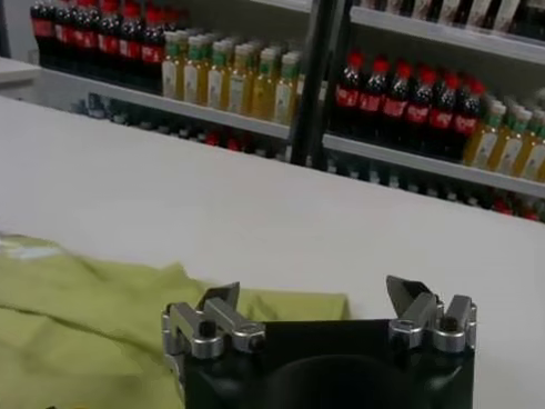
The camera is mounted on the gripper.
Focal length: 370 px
> How far from the camera would you say the spot at pixel 32,253 is?
(a) 0.357 m
(b) 0.180 m
(a) 0.357 m
> Out of the spot at pixel 504,373 and the spot at pixel 118,120, which one is the farther away?
(a) the spot at pixel 118,120
(b) the spot at pixel 504,373
(a) the spot at pixel 118,120
> What distance is the spot at pixel 6,373 from the camera at?
(a) 0.134 m
(b) 0.252 m
(b) 0.252 m
> Tell me which of the spot at pixel 262,110 and the spot at pixel 305,176 is more distant from the lens.
(a) the spot at pixel 262,110
(b) the spot at pixel 305,176
(a) the spot at pixel 262,110
> Quick one: depth of the spot at pixel 407,53?
(a) 1.221 m
(b) 0.783 m
(c) 1.904 m
(a) 1.221 m
> how far is it the spot at pixel 407,53 to the spot at pixel 6,373
(a) 0.657 m
(b) 1.315 m
(c) 2.636 m
(d) 5.281 m
(b) 1.315 m
> From the spot at pixel 262,110, how far is the spot at pixel 504,373?
(a) 0.995 m
(b) 2.093 m
(c) 0.473 m
(d) 0.225 m
(a) 0.995 m
